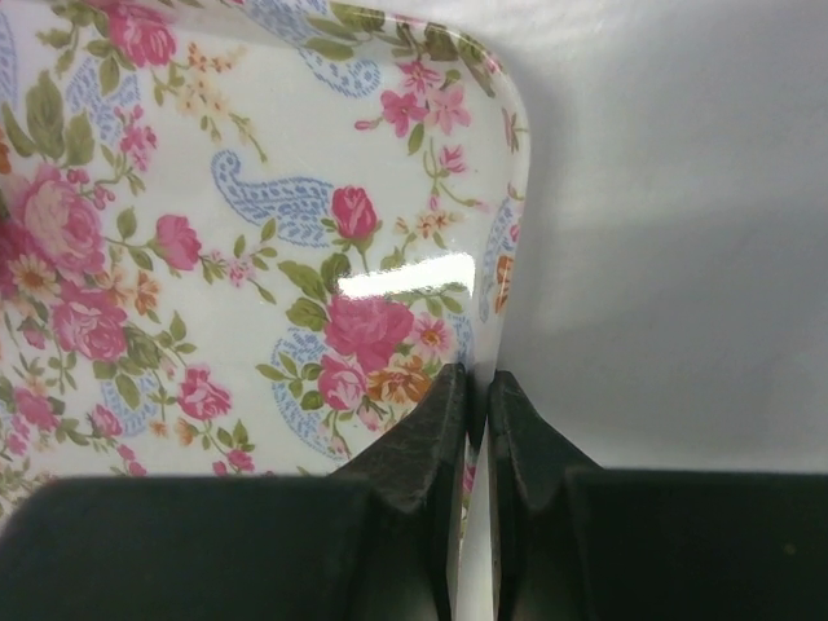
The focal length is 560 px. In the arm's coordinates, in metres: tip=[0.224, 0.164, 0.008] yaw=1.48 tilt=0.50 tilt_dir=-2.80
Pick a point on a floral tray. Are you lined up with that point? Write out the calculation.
Floral tray: at (239, 167)
Where the gripper would land: (479, 372)
Gap right in the picture: about -0.063 m
Gap up in the picture: about 0.052 m
Picture right, in the arm's axes = (cos(yaw), sin(yaw)) = (cos(1.48), sin(1.48)) = (0.091, 0.996)
Picture up, in the arm's axes = (-sin(yaw), cos(yaw)) = (-0.996, 0.091)
Move = gap right * picture right + gap up * picture up = -0.063 * (0.091, 0.996) + 0.052 * (-0.996, 0.091) = (-0.058, -0.058) m
Goal = tip + move = (0.224, 0.164) + (-0.058, -0.058) = (0.166, 0.106) m
Distance to move = sqrt((-0.058)^2 + (-0.058)^2) = 0.082 m
Lined up (within 0.02 m)? 0.082 >= 0.02, so no
